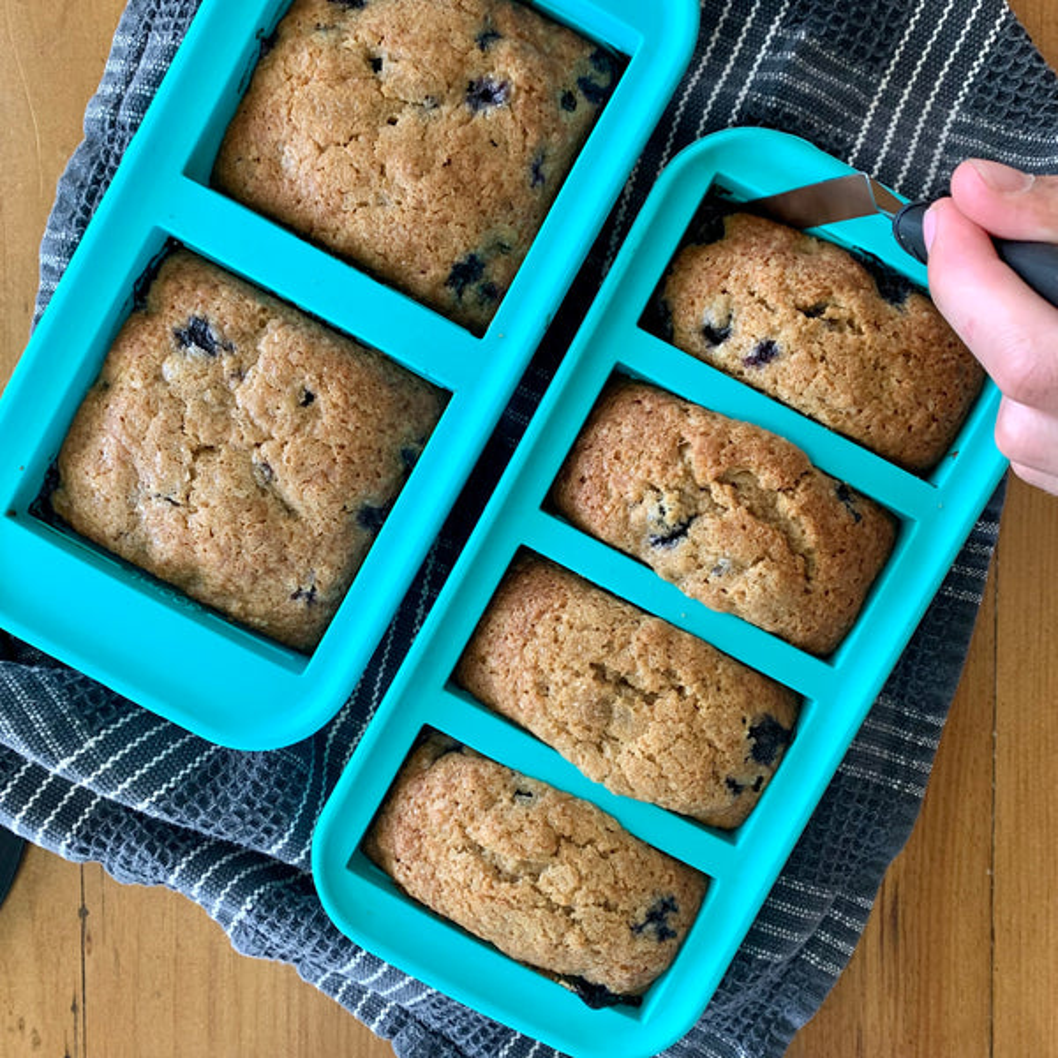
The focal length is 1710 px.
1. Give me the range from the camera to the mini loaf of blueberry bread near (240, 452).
54.5 cm, roughly.
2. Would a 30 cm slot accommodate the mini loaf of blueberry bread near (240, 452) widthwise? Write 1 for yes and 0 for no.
1
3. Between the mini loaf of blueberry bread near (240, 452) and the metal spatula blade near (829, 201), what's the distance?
It comes to 20.2 cm.
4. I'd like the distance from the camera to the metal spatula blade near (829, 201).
About 53.9 cm from the camera.
